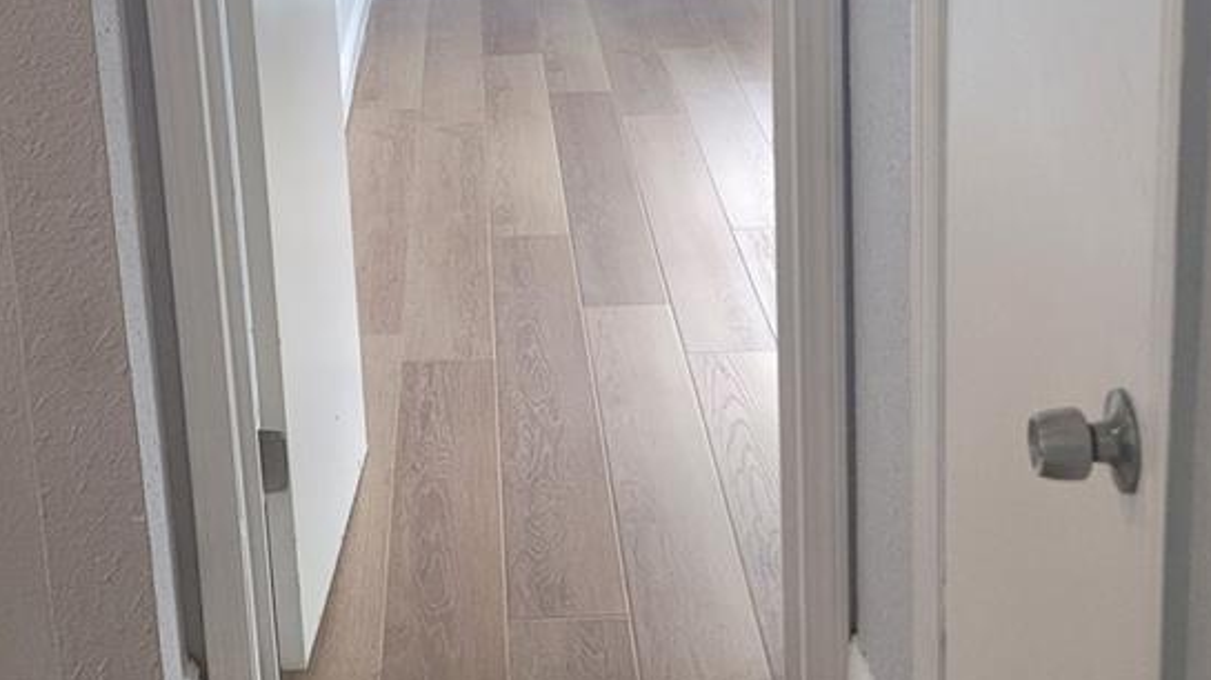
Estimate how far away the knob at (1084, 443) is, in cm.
135.1
